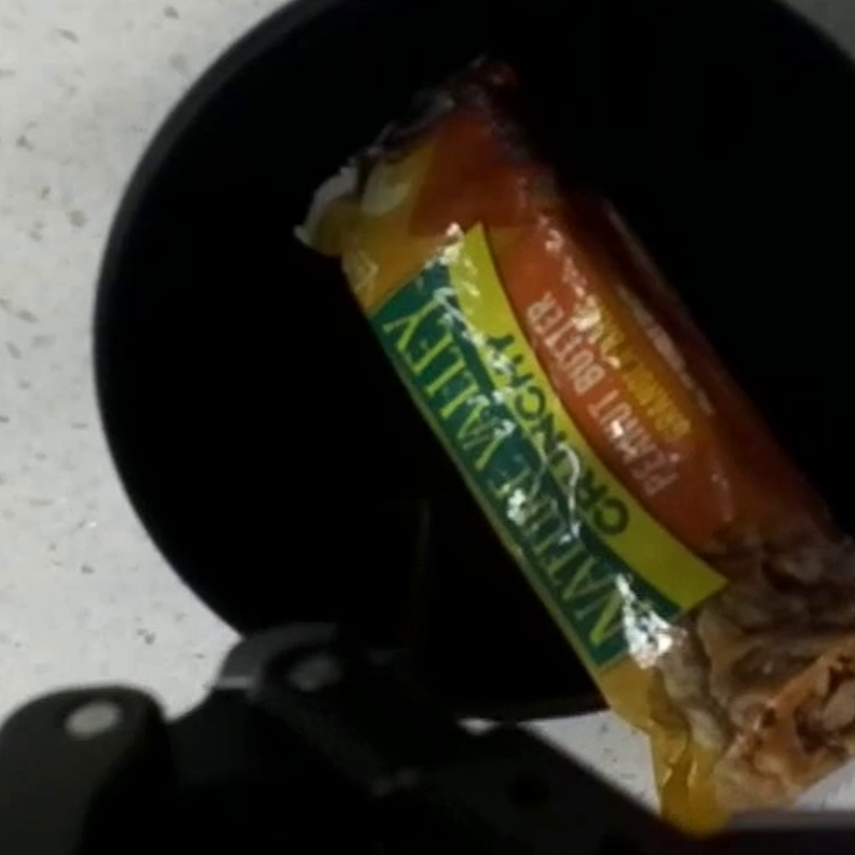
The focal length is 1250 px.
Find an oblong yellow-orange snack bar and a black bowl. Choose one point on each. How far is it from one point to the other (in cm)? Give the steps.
Oblong yellow-orange snack bar: pixel (753, 645), depth ≈ 16.0 cm
Black bowl: pixel (830, 216), depth ≈ 18.8 cm
Offset in the image plane ≈ 6.1 cm
Depth offset = 18.8 - 16.0 = 2.8 cm
Straight-line distance = √(offset in the image plane² + depth offset²) = √(6.1² + 2.8²) = 6.7 cm
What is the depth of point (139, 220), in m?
0.16
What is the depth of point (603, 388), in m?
0.17
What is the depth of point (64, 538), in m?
0.25
